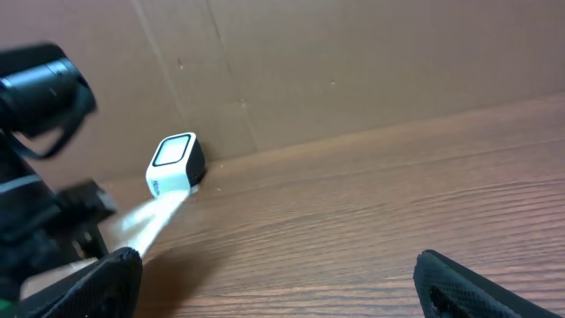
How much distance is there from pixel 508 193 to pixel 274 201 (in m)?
0.31

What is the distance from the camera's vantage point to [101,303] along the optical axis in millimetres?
76

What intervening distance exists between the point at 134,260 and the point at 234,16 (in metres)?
0.54

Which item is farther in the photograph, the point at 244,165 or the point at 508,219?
the point at 244,165

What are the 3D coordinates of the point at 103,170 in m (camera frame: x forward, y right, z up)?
(0.750, -0.465, -0.032)

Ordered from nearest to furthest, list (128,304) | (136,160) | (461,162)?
1. (128,304)
2. (461,162)
3. (136,160)

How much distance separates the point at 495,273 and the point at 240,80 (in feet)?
1.66

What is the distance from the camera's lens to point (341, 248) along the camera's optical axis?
33.5cm

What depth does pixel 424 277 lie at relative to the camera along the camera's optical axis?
89mm

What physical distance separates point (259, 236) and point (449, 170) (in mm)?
288

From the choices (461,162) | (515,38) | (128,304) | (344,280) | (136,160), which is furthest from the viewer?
(136,160)

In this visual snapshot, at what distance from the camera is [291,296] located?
295mm

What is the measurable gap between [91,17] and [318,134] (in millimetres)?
521

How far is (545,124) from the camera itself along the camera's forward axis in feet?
1.47

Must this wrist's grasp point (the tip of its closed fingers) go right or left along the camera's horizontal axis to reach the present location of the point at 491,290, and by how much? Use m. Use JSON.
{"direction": "right", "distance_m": 0.049}

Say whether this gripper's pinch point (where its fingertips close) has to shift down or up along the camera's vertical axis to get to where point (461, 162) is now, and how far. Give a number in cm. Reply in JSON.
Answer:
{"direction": "up", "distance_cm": 2.9}

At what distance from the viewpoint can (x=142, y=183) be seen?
0.68 m

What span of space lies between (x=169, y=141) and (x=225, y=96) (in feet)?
0.50

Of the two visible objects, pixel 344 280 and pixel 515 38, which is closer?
pixel 344 280

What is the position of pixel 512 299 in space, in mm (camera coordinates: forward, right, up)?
(62, 51, -31)

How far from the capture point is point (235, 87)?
0.60 metres

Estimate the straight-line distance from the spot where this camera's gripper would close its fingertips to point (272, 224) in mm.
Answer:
319

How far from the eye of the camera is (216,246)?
39.8 centimetres

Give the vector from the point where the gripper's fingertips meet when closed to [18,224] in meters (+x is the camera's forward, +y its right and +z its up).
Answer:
(0.121, -0.198, -0.016)

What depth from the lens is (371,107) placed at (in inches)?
22.97

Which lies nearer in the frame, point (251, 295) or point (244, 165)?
point (251, 295)

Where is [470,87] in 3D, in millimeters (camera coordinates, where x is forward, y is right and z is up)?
(544, 366, 136)
